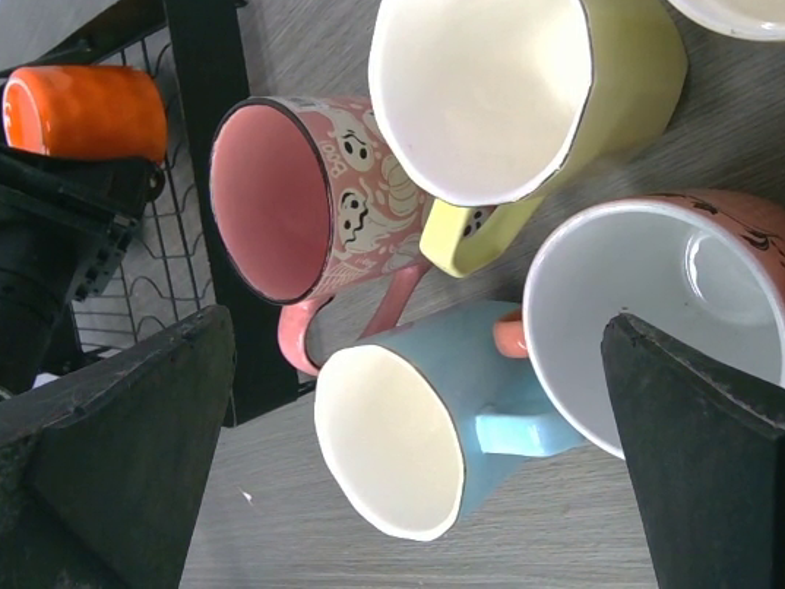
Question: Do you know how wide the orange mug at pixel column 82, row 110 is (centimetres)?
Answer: About 6.3 centimetres across.

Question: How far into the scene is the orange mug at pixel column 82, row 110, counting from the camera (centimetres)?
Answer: 40.8 centimetres, roughly.

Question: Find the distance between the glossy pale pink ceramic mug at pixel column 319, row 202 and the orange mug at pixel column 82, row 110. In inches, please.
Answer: Best guess: 9.7 inches.

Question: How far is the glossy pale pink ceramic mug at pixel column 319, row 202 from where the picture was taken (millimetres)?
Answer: It's roughly 255 millimetres from the lens.

